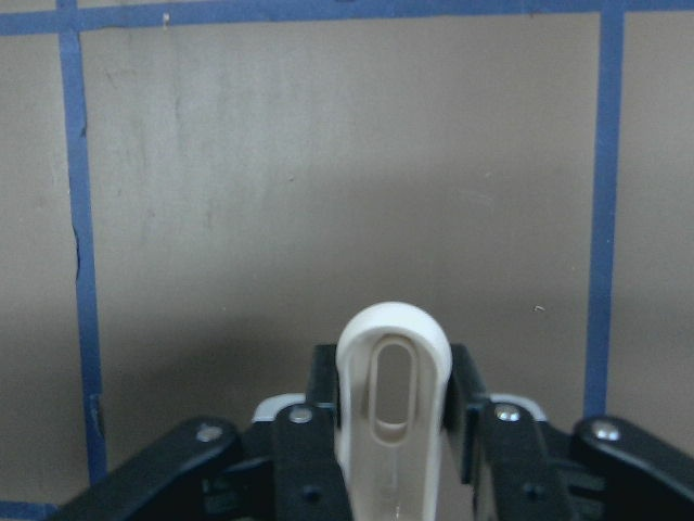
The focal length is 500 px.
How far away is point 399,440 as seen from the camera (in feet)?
0.513

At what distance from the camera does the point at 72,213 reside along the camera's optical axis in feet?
0.757

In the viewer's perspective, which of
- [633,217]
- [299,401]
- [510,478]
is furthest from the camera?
[633,217]

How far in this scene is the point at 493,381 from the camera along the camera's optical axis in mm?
224

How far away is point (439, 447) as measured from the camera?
152 millimetres

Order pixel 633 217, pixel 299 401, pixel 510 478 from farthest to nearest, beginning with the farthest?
pixel 633 217, pixel 299 401, pixel 510 478

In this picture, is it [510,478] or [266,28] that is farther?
[266,28]

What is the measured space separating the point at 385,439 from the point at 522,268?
103 millimetres

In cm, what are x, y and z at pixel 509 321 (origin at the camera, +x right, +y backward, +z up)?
(6.9, -22.1, -2.8)

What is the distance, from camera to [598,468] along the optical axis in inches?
3.96

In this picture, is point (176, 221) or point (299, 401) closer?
point (299, 401)

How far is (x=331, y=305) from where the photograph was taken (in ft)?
0.742

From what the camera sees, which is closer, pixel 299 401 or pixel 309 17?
pixel 299 401

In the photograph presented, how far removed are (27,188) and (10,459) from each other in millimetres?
133

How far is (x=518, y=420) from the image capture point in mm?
103

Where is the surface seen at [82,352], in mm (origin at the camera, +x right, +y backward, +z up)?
(-127, -237, -44)

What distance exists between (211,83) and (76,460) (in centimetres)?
19.1

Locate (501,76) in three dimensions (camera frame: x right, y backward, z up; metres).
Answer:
(0.063, -0.211, 0.077)

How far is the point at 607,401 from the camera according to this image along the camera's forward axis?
0.221 m

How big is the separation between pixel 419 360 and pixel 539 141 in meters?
0.121

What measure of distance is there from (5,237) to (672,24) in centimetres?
30.7

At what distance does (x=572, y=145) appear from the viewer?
0.212 metres

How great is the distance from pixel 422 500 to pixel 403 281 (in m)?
0.092
